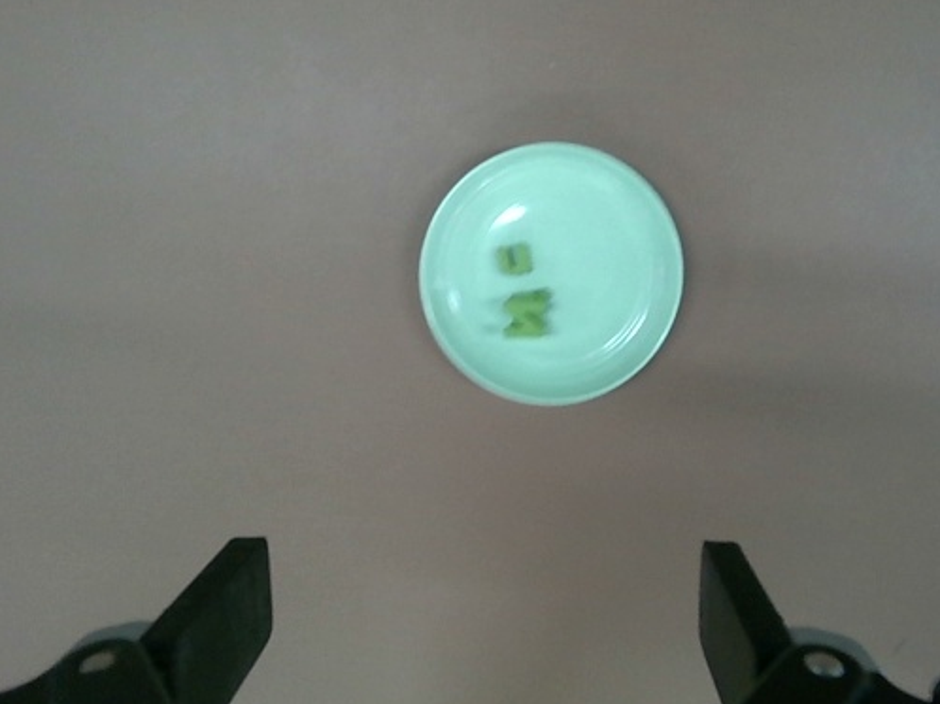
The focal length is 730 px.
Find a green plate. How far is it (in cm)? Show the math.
Position in the image: (552, 261)
Endpoints: (419, 274), (682, 274)
Size in pixels = 682 - 419 = 263 px
Physical size ≈ 20.1 cm
Distance = focal length * physical size / size in pixels = 730 * 20.1 / 263 = 55.8 cm
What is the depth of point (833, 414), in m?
0.598
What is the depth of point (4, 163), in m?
0.579
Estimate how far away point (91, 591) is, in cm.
63.7
